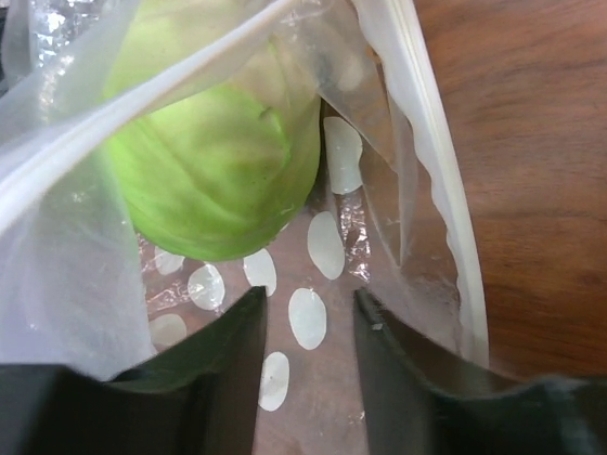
To line up the gripper with the zip strip @ (454, 205), which way, left or right, should the gripper be moved in the camera's view? Format: JSON
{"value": "right"}
After trading the spots of the green fruit @ (217, 161) and the zip strip @ (454, 205), which way would the zip strip @ (454, 205) have moved in the picture, left or right? Format: JSON
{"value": "left"}
